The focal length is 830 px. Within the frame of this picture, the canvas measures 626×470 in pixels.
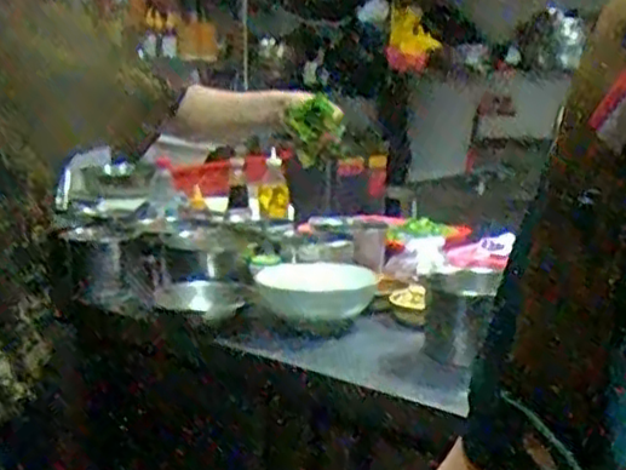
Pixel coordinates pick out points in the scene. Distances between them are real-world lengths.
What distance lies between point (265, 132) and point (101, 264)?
504 mm

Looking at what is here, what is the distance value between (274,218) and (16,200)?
0.573 metres

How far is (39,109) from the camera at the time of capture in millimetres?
1471

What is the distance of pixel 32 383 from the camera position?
134.4 cm

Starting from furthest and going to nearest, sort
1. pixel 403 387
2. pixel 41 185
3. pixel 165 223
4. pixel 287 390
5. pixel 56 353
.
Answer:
pixel 165 223, pixel 41 185, pixel 56 353, pixel 287 390, pixel 403 387

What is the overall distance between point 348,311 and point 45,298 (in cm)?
50.7

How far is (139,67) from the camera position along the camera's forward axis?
282.1 cm

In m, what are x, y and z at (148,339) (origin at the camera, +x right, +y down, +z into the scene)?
(-0.260, 0.166, 1.300)

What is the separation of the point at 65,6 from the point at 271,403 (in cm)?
151.3

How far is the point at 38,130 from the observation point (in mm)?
1503

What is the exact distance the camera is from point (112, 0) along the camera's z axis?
2.650 m

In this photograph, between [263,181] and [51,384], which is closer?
[51,384]

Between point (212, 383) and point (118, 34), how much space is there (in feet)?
5.607

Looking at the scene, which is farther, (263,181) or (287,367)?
(263,181)

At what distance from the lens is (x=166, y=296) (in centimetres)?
140.3

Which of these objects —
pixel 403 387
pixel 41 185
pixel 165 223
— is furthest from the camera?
pixel 165 223

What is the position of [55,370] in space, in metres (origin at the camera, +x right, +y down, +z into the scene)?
(-0.437, 0.229, 1.391)

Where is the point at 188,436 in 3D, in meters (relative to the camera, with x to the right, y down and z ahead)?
(-0.185, 0.299, 1.222)

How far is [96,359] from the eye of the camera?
1.345 m

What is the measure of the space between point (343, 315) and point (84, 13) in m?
1.492

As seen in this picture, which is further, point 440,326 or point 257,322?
point 257,322

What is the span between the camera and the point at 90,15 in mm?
2445

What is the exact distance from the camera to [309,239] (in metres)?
1.539
